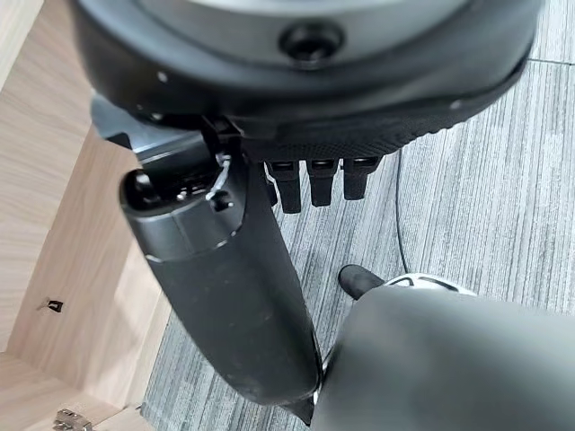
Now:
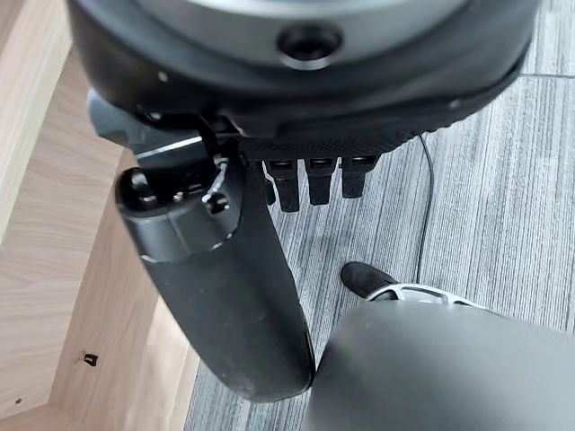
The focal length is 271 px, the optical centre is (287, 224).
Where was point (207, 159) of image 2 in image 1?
on the gripper
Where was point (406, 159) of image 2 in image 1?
hidden
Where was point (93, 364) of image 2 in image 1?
[58, 310]
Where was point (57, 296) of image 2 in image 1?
[23, 240]
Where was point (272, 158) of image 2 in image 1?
on the gripper
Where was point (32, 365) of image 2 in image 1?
out of view
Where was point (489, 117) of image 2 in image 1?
hidden
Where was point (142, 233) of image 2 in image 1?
on the gripper
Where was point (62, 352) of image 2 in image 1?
[24, 300]
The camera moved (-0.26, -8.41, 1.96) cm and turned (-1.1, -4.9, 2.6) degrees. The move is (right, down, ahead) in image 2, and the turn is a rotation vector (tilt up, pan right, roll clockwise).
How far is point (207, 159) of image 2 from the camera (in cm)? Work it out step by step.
In image 1: it moves with the camera, so can't triangulate
Depth: about 5.9 cm
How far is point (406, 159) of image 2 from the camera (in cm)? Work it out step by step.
In image 1: hidden, so can't triangulate
Depth: about 52.2 cm
